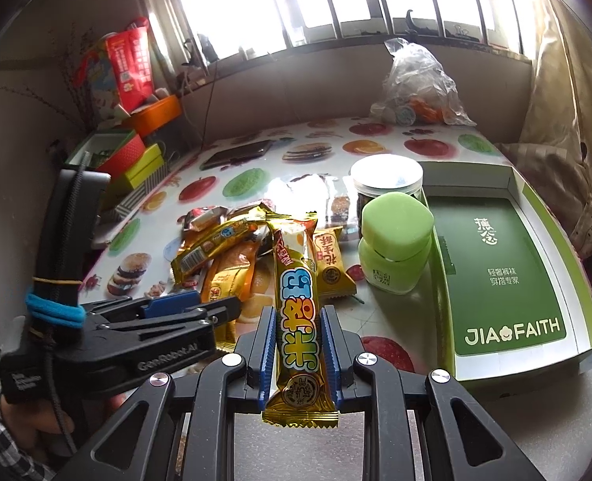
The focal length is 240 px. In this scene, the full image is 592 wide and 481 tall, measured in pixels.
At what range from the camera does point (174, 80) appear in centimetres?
62.6

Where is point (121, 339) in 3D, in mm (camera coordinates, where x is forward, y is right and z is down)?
(83, -80, 44)

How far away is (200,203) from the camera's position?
1.280 feet

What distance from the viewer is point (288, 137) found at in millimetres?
536

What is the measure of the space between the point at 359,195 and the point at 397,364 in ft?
0.537

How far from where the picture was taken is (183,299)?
0.630 feet

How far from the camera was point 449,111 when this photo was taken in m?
0.363

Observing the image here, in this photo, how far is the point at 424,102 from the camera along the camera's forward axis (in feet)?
1.308

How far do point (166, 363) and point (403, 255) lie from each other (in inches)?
5.89

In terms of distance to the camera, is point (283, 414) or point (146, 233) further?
point (146, 233)

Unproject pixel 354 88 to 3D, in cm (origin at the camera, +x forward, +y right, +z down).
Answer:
(53.8, 15.5, -40.5)

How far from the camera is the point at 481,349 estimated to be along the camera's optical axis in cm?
12.2

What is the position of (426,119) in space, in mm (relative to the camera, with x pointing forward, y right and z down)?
(430, 288, -271)

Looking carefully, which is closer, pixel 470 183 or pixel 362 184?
pixel 362 184

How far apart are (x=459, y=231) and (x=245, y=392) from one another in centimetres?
23.5

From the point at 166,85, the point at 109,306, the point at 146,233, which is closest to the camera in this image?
the point at 109,306

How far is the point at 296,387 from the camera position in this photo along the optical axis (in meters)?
0.094

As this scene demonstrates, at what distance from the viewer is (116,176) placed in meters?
0.457

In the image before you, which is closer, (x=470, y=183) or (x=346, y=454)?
(x=346, y=454)

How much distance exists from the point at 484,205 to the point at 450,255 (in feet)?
0.333

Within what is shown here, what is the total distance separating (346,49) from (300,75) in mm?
147

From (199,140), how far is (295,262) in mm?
747

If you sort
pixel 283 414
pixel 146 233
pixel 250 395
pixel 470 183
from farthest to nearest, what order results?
pixel 146 233, pixel 470 183, pixel 283 414, pixel 250 395
